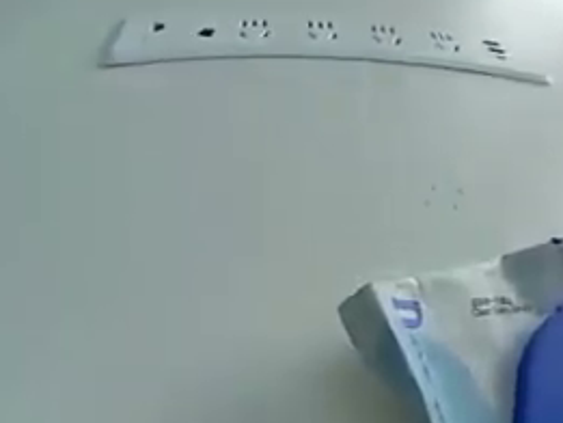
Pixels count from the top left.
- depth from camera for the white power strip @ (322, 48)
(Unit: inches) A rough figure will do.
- about 10 inches
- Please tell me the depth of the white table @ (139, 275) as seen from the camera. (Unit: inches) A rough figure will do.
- about 6 inches
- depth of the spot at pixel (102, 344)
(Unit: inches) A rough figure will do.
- about 6 inches
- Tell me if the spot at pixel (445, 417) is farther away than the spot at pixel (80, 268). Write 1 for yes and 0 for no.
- 0
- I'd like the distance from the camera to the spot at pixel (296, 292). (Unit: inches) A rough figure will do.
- about 6 inches
